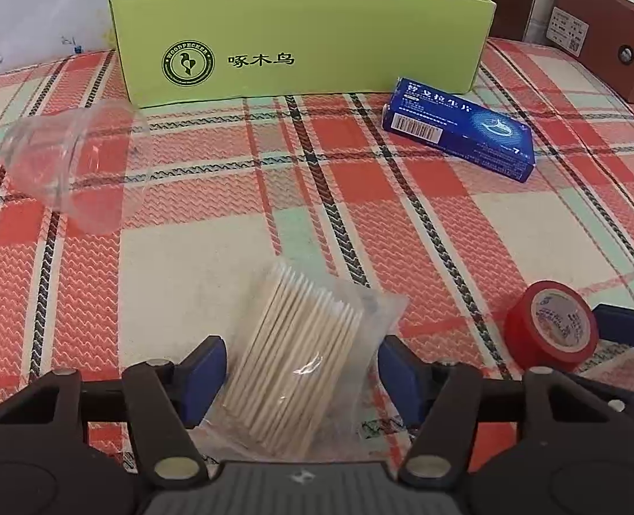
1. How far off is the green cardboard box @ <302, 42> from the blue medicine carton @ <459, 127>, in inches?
4.8 inches
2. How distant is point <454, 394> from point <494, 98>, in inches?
13.2 inches
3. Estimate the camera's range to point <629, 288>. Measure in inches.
8.6 inches
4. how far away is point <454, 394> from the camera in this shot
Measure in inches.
3.4 inches
